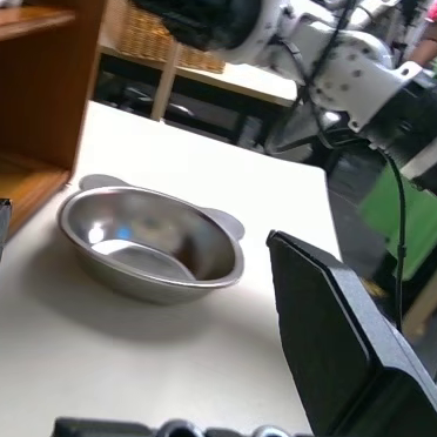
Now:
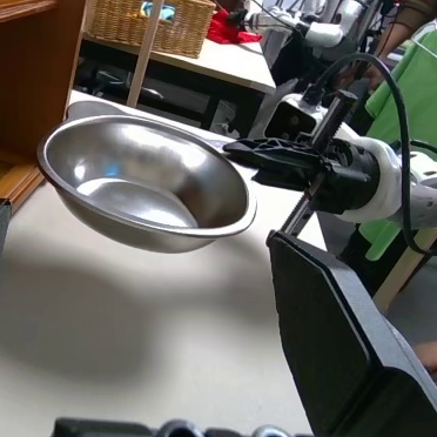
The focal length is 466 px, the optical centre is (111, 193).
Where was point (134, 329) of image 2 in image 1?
[142, 328]
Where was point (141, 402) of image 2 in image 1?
[144, 395]
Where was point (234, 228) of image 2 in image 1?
moved
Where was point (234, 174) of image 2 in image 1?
moved
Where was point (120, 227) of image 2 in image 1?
moved
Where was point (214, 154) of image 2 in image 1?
moved
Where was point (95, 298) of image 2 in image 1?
[106, 298]
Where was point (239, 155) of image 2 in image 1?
moved
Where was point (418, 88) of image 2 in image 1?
out of view
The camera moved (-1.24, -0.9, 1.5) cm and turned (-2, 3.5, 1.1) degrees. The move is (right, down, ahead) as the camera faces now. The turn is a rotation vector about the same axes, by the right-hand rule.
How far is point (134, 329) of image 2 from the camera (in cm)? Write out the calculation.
Match in image 1: (142, 328)
Lens distortion: small
With the camera's turn undone = (142, 328) rotated by (2, -3.5, -1.1) degrees = (116, 310)
Disparity in y = 310 − 329 = -19 px
Pixels from centre = 310 − 193 = 117 px
Depth = (focal length × move down − pixels from centre × move ahead) / disparity = (466 × (-0.9) − 117 × 1.5) / (-19) = (-419.4 − 175.5) / (-19) = -594.9 / (-19) = 31.3 cm
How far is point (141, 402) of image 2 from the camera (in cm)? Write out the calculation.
Match in image 1: (144, 395)
Lens distortion: small
With the camera's turn undone = (144, 395) rotated by (2, -3.5, -1.1) degrees = (119, 375)
Disparity in y = 375 − 402 = -27 px
Pixels from centre = 375 − 193 = 182 px
Depth = (focal length × move down − pixels from centre × move ahead) / disparity = (466 × (-0.9) − 182 × 1.5) / (-27) = (-419.4 − 273) / (-27) = -692.4 / (-27) = 25.6 cm
